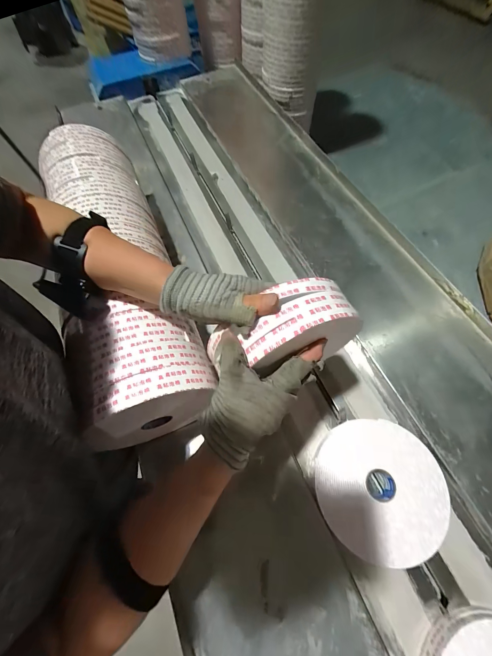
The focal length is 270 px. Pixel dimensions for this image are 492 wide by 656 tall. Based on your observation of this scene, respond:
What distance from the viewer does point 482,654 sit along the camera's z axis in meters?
0.310

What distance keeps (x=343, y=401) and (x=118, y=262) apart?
41.0 cm

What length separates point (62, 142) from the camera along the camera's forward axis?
1.583 ft

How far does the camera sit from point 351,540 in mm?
366

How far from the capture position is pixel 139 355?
1.029 ft

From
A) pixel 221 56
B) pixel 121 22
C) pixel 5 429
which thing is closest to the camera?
pixel 5 429

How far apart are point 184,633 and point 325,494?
243 millimetres

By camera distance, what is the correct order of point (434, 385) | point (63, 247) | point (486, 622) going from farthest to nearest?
point (434, 385), point (486, 622), point (63, 247)

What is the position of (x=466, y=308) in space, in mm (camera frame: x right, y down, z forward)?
(413, -37, 512)

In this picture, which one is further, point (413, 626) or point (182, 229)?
point (182, 229)

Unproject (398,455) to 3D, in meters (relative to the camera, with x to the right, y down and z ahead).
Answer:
(0.225, 0.188, 0.404)

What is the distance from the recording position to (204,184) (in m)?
0.736

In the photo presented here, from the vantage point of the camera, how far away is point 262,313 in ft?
0.884

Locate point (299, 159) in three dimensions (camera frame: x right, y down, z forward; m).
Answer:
(0.145, -0.460, 0.746)

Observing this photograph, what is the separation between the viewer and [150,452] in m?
0.416

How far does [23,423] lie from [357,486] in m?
0.404

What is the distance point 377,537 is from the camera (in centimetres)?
36.2

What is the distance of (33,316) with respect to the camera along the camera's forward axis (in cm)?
28.8

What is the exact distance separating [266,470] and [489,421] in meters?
0.352

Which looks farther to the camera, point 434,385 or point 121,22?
point 121,22

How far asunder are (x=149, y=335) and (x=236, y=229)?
16.97 inches

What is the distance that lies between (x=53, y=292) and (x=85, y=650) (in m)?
0.322

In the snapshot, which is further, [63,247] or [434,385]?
[434,385]
